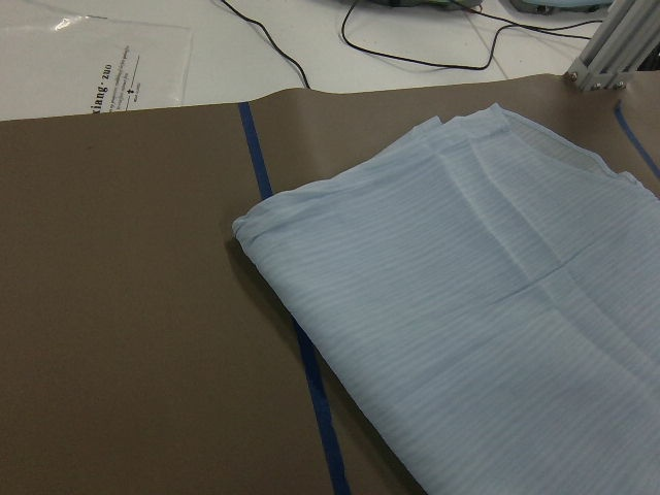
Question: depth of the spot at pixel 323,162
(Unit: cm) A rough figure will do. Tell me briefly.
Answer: The range from the camera to the spot at pixel 323,162 is 43 cm.

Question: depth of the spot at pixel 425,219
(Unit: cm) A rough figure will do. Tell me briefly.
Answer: The range from the camera to the spot at pixel 425,219 is 41 cm.

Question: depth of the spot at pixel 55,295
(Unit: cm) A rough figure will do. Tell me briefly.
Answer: The range from the camera to the spot at pixel 55,295 is 33 cm.

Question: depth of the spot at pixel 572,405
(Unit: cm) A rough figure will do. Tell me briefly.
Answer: The range from the camera to the spot at pixel 572,405 is 34 cm.

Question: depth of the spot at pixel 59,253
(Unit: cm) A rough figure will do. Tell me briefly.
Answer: The range from the camera to the spot at pixel 59,253 is 35 cm.

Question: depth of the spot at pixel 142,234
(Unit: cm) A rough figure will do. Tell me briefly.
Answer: The range from the camera to the spot at pixel 142,234 is 37 cm.

